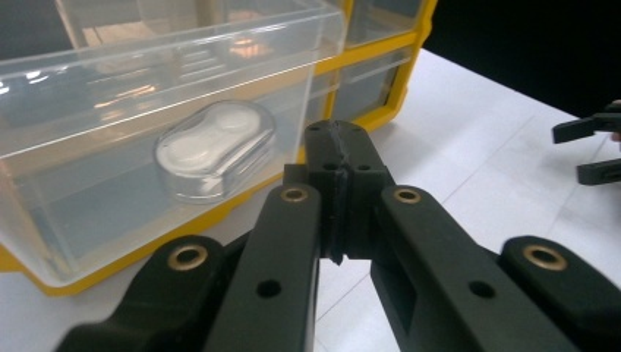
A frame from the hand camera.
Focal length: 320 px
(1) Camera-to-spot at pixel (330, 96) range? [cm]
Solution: The spot at pixel (330, 96) sits about 30.4 cm away.
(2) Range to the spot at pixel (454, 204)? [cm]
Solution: The spot at pixel (454, 204) sits about 33.3 cm away.
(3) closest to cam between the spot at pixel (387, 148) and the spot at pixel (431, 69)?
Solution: Should be the spot at pixel (387, 148).
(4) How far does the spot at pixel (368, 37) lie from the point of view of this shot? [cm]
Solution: Roughly 29.3 cm from the viewpoint.
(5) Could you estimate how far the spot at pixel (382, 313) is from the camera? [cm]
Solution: 23.8 cm or so.
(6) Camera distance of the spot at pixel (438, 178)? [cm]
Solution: 36.0 cm or so.
